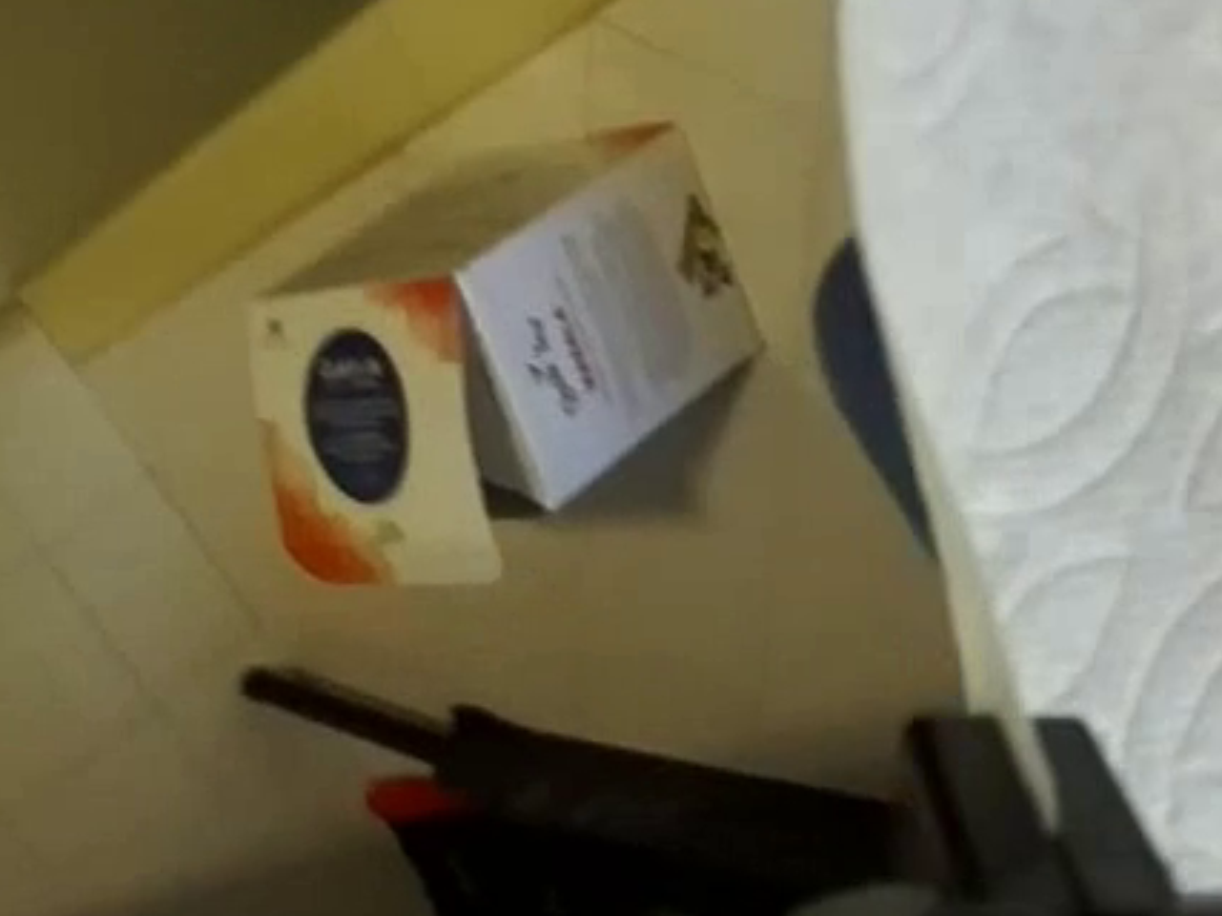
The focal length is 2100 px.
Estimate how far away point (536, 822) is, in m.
1.088
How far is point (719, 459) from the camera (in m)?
0.899
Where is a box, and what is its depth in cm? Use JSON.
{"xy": [510, 330], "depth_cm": 76.4}
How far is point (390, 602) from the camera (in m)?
1.169
